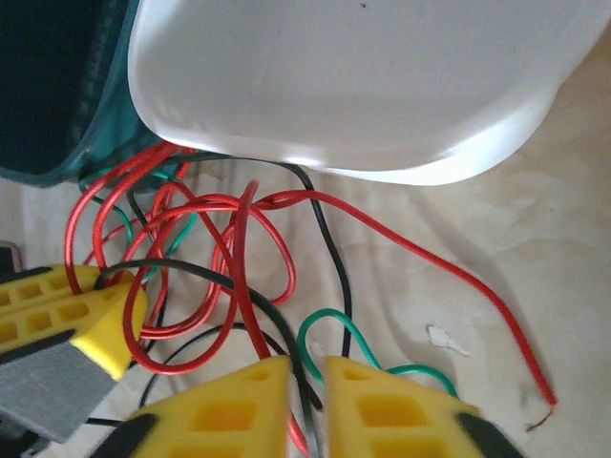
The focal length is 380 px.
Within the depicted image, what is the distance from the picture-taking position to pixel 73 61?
276mm

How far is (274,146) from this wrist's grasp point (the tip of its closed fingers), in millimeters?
63

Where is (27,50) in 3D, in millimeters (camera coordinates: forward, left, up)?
(255, 191, 125)

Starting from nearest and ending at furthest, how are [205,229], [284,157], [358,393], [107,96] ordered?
[358,393]
[284,157]
[107,96]
[205,229]

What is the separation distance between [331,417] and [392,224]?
10.1 cm

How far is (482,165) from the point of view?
0.412ft

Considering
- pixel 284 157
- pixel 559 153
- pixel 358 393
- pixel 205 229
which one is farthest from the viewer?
pixel 205 229

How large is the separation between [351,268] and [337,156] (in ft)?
0.241

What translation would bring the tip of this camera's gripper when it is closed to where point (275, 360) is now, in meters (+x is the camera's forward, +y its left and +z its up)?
(-0.008, 0.008, 0.006)

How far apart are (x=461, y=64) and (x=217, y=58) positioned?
112mm

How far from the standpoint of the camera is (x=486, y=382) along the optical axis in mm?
128

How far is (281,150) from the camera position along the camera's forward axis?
0.106 m

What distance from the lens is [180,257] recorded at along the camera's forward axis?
0.214 meters

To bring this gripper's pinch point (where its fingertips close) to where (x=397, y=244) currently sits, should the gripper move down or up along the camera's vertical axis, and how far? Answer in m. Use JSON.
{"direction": "up", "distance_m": 0.031}

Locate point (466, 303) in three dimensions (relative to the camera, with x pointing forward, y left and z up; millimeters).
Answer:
(136, -58, -26)

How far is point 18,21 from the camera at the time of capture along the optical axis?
0.249 metres

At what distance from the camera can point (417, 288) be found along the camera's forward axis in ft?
0.476

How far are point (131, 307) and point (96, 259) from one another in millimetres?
31

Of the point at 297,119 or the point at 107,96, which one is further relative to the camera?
the point at 297,119

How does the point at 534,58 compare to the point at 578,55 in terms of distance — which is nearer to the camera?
the point at 578,55

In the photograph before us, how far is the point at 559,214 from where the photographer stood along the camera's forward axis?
12.5 cm

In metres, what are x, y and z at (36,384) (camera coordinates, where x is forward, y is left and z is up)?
(0.135, 0.097, -0.055)

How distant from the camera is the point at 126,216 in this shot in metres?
0.244

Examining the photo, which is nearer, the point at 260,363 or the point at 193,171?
the point at 260,363

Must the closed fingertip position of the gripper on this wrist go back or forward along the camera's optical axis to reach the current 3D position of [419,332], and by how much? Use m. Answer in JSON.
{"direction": "forward", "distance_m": 0.049}

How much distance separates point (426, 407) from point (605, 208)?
10.0 centimetres

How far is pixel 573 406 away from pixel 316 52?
177 mm
